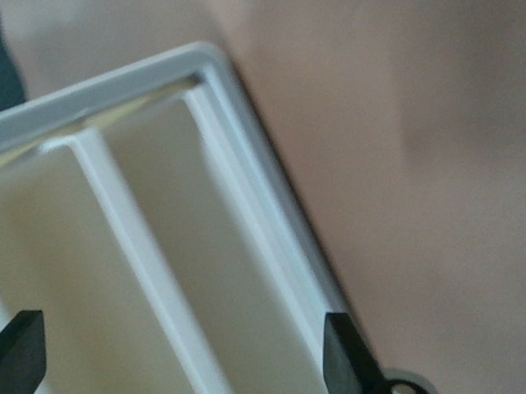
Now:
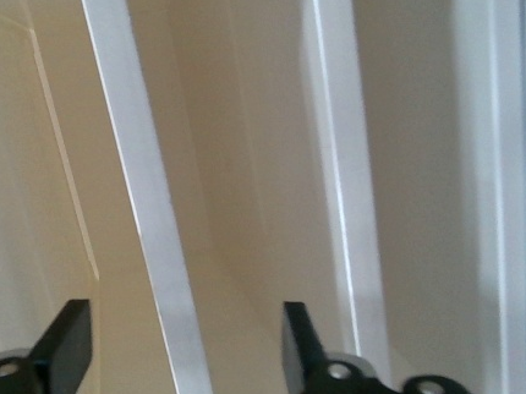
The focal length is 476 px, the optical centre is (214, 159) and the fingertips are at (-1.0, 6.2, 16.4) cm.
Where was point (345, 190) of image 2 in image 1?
[174, 321]
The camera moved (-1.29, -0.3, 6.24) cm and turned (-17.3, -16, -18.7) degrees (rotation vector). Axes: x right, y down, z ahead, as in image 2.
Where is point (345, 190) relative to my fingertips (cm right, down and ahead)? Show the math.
Same point in image 1: (174, 321)
Lens distortion: small
Corrected for the turn = (174, 321) rotated by (17.3, 16, 18.7) degrees = (280, 174)
Shift in x = 280 - 345 = -65 px
Pixels from centre = 280 - 214 = 66 px
Depth = (focal length * move right - pixels from centre * move ahead) / shift = (476 * (-1.29) - 66 * 6.24) / (-65) = (-614.04 - 411.84) / (-65) = -1025.88 / (-65) = 15.8 cm
Right of the camera = (x - centre x) * depth / focal length = (345 - 214) * 15.8 / 476 = 4.3 cm
Down from the camera = (y - centre y) * depth / focal length = (190 - 159) * 15.8 / 476 = 1.0 cm
From the fingertips = (right, down, depth) - fingertips = (4.3, 1.0, 15.8) - (-1.0, 6.2, 16.4) = (5.3, -5.2, -0.6) cm
Would closing now pinch that exact spot? no
